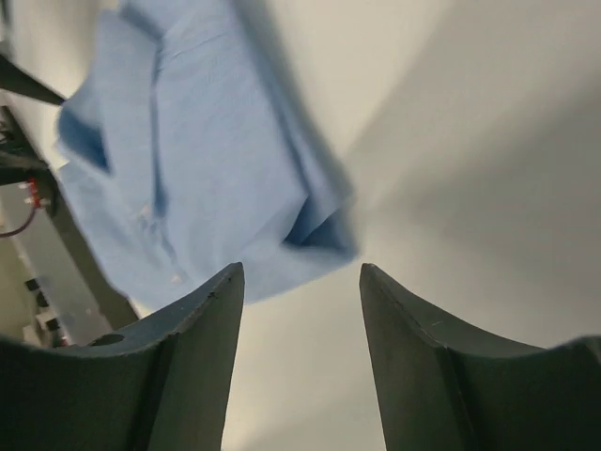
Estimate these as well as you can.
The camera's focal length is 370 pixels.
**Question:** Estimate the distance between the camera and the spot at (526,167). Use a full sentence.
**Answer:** The camera is separated from the spot at (526,167) by 0.14 meters.

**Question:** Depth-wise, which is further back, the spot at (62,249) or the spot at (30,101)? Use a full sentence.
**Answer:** Checking the spot at (62,249) against the spot at (30,101), the farther from the camera turns out to be the spot at (62,249).

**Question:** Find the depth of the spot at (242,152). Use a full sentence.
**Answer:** The distance between the lens and the spot at (242,152) is 0.22 meters.

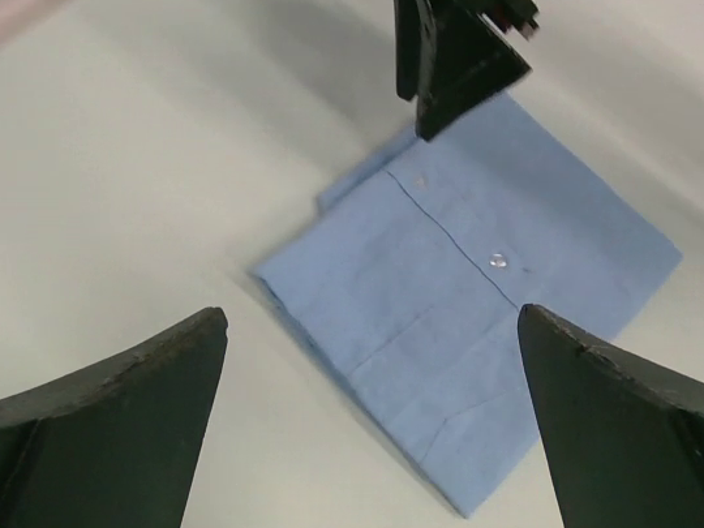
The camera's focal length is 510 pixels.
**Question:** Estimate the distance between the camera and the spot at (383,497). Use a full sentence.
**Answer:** The camera is separated from the spot at (383,497) by 0.35 meters.

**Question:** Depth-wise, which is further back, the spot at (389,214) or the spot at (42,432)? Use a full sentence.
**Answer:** Checking the spot at (389,214) against the spot at (42,432), the farther from the camera turns out to be the spot at (389,214).

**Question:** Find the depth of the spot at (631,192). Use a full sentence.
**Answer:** The distance between the lens and the spot at (631,192) is 0.43 meters.

